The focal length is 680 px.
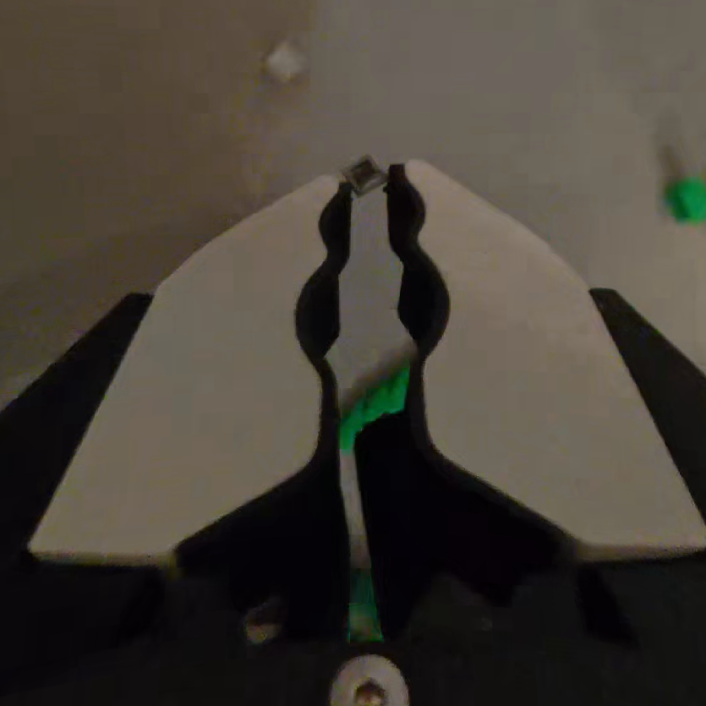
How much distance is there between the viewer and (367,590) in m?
0.19

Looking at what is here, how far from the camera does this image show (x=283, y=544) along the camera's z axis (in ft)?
0.25

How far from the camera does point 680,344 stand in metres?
0.20

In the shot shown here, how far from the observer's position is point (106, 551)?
0.227ft

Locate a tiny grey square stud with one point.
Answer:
(362, 174)

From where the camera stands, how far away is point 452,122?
0.19 meters

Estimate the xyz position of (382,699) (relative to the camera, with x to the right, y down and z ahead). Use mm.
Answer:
(3, 25, 57)

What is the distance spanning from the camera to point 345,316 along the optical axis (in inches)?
7.38

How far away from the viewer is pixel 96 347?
0.292ft

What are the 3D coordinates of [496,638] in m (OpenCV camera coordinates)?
(0.012, 0.022, 0.061)

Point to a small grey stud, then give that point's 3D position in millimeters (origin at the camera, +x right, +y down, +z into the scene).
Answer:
(283, 62), at (-19, -81, 178)

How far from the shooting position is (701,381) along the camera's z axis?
0.08m
